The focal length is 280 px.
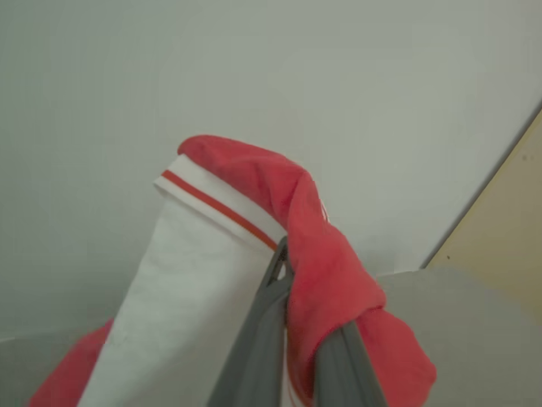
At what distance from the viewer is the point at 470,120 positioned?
647mm

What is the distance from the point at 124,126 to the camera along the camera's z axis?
39.4 centimetres

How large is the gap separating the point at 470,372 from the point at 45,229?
0.614 metres

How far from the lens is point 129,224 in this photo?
0.474 meters

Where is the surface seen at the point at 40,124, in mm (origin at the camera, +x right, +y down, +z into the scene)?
(-275, -94, 356)

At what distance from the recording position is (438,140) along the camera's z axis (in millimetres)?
642

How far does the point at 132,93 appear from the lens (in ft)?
1.233

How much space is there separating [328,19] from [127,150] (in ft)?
1.127

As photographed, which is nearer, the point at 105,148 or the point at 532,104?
the point at 105,148

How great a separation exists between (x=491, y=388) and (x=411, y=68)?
0.529 m

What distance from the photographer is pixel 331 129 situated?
1.699 feet

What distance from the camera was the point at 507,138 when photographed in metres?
0.749

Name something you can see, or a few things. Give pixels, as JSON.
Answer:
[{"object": "clothing", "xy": [327, 271]}]

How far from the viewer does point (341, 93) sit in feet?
1.596

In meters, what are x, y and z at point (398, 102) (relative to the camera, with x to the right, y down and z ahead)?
(0.255, -0.203, 0.542)

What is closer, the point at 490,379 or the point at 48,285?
the point at 490,379

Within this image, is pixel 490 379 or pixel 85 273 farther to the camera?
pixel 85 273

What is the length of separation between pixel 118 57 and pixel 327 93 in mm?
303
